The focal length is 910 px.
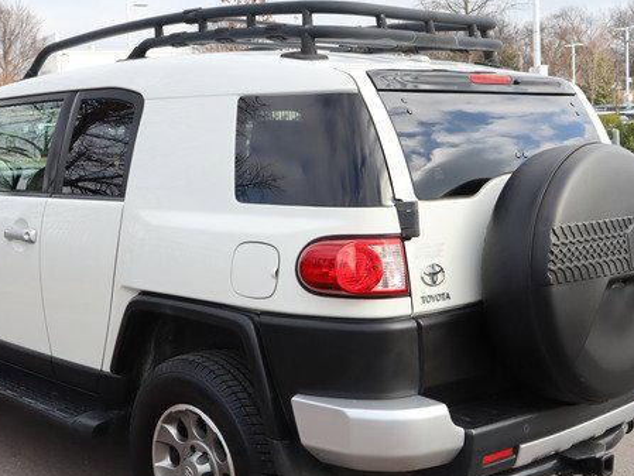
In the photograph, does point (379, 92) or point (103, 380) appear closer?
point (379, 92)

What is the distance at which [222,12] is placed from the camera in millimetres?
3812

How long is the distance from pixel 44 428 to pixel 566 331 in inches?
127

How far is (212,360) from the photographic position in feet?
10.8

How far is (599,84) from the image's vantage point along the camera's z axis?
5933cm

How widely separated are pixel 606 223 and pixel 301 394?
1.20 m

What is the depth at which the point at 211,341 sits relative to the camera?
3.56 meters

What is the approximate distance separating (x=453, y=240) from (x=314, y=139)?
0.59 m

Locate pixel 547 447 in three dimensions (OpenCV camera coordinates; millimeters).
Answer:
(800, 728, 3187)

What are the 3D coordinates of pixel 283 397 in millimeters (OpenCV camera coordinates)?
(-115, 540, 3061)

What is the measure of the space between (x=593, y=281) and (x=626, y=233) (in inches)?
10.4

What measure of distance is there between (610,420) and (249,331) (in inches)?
57.0

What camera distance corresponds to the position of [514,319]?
3.04 metres

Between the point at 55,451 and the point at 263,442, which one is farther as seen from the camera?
the point at 55,451

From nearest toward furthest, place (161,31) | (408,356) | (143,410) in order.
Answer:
(408,356)
(143,410)
(161,31)

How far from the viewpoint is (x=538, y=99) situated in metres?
3.83

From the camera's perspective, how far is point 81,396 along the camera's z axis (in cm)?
404

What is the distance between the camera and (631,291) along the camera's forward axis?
329 centimetres

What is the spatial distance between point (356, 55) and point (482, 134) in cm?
63

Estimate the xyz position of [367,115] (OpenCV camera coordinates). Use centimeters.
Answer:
(17, -41, 307)

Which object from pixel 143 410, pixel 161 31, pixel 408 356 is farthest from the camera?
pixel 161 31

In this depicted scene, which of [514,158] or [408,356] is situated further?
[514,158]

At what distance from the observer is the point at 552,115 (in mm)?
3866
